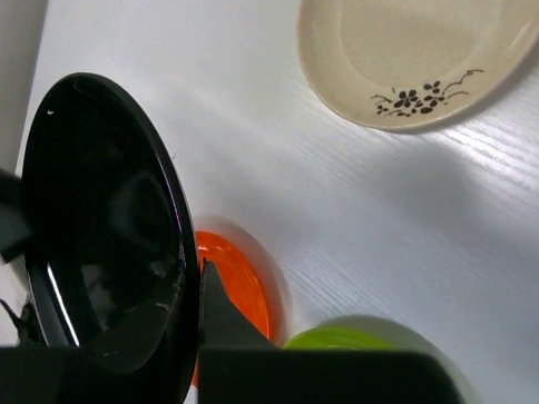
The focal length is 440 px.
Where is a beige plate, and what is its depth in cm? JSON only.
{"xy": [408, 37], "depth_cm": 27.5}
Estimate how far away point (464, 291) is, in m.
0.265
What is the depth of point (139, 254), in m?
0.186
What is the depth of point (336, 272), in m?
0.323
